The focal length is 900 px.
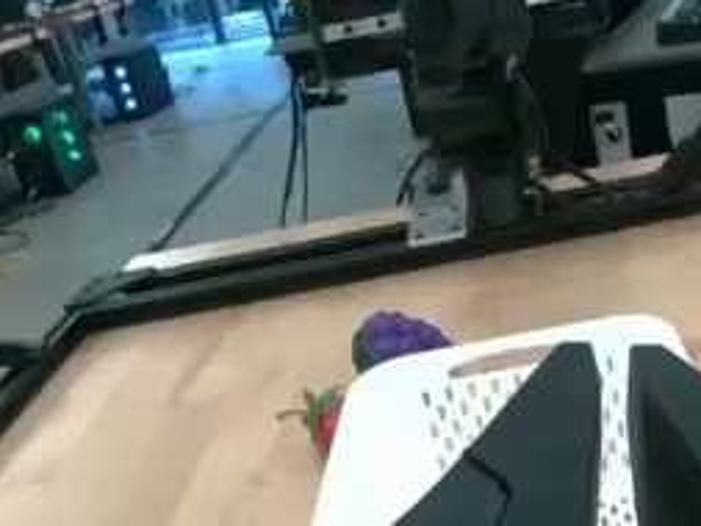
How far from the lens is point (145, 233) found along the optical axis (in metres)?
3.75

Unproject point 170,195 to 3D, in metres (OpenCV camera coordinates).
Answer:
(-0.757, -0.302, 4.155)

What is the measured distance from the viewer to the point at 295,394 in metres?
0.59

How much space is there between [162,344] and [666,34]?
2.104 ft

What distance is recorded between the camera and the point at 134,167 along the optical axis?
15.697ft

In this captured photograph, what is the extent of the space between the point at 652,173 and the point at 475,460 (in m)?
0.68

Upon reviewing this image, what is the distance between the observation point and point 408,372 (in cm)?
42.1

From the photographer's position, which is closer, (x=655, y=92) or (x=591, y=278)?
(x=591, y=278)

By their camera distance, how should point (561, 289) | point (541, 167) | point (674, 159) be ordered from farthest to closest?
point (541, 167) > point (674, 159) > point (561, 289)

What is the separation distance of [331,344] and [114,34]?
4.56 metres

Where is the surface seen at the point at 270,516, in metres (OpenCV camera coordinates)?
(-0.038, 0.129, 0.479)

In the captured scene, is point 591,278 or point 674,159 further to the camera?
point 674,159

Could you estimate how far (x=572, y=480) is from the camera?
0.07 m

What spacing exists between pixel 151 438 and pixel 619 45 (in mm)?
733

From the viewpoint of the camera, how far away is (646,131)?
3.360 ft

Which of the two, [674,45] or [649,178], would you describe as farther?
[674,45]

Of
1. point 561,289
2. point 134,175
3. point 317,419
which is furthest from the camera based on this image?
point 134,175

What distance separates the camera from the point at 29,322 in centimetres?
320.7

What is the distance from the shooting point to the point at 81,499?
548mm

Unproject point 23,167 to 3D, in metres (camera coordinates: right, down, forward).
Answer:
(-1.456, -0.445, 4.470)

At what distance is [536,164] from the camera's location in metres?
0.78

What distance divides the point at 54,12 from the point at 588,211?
448.7cm

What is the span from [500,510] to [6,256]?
408.8 cm
